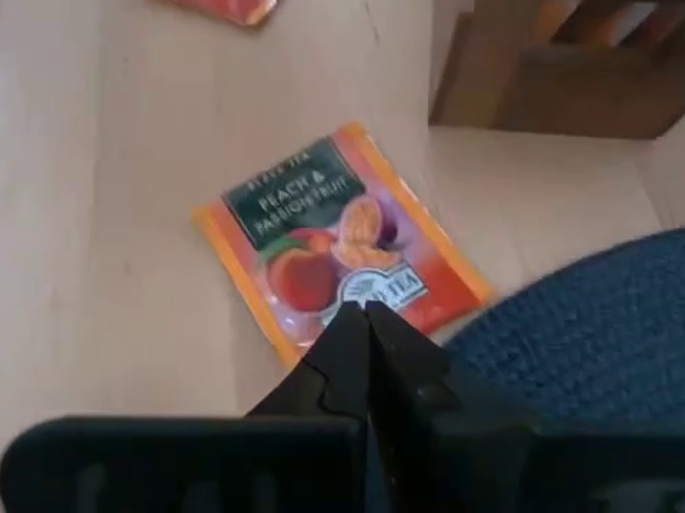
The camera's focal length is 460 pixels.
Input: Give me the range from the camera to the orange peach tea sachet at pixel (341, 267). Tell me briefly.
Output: Close to 147 mm.
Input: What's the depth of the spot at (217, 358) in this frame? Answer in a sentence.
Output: It's roughly 139 mm from the lens.
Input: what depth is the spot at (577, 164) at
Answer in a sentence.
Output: Its depth is about 163 mm.
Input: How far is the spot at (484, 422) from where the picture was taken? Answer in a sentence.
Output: The camera is 60 mm from the spot at (484, 422).
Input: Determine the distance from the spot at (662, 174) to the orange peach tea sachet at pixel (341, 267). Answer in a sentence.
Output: The distance is about 112 mm.
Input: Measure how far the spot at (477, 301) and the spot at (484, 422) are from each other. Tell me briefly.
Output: Roughly 87 mm.
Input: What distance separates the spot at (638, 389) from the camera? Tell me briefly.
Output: 134 mm or so.
